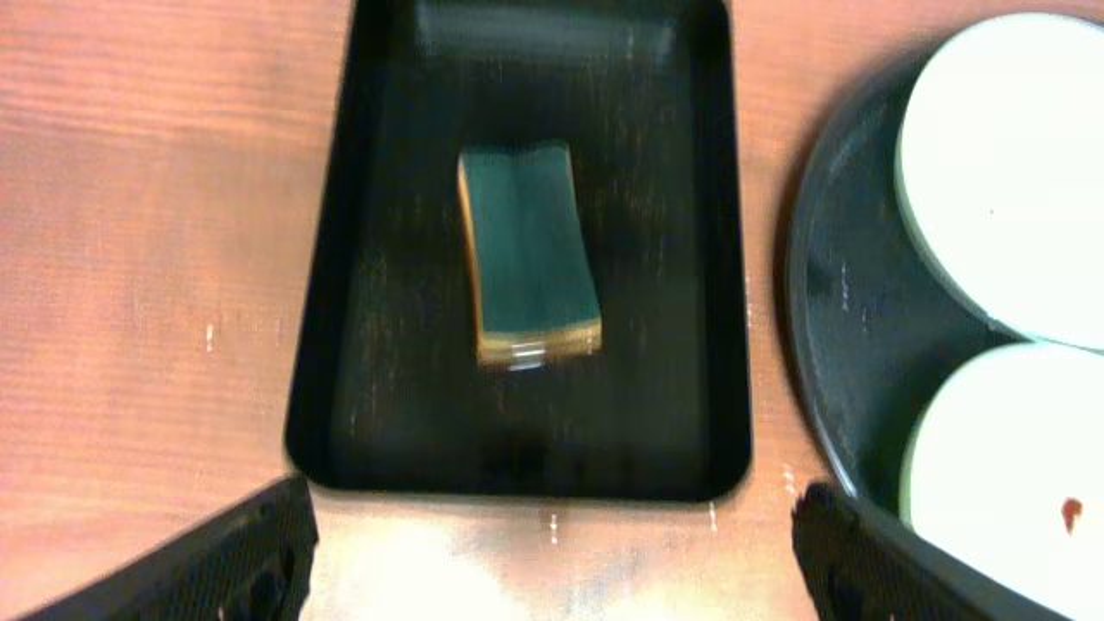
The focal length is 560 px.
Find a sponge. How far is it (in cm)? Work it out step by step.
Position in the image: (530, 259)
Edge pixels: (517, 149), (542, 365)
Apparent size = sqrt((542 - 517)^2 + (365 - 149)^2) = 217 px
True size: about 10.3 cm
Distance from the camera = focal length * true size / apparent size = 560 * 10.3 / 217 = 26.6 cm
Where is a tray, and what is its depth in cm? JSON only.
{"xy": [847, 295], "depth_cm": 29.0}
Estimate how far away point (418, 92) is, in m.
0.301
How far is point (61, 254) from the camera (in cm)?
26.6
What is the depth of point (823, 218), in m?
0.298
